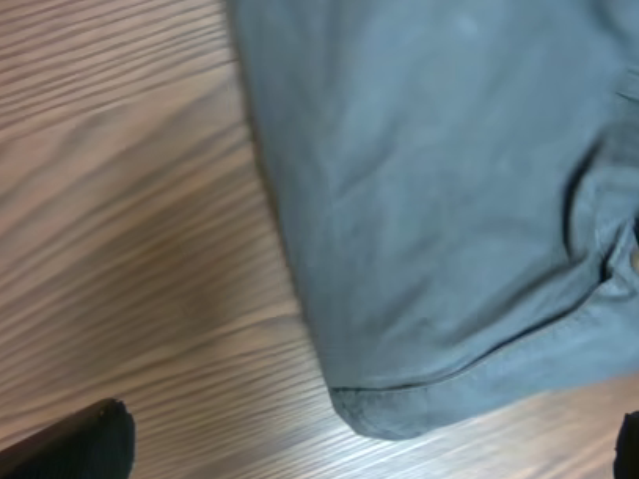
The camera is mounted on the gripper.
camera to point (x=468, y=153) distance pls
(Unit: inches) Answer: 10.6 inches
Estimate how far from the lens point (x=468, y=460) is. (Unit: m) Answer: 0.303 meters
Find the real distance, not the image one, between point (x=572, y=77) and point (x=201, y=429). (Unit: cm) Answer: 28.1 centimeters
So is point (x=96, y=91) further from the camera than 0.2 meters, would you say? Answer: Yes
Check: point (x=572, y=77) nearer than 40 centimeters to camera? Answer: Yes
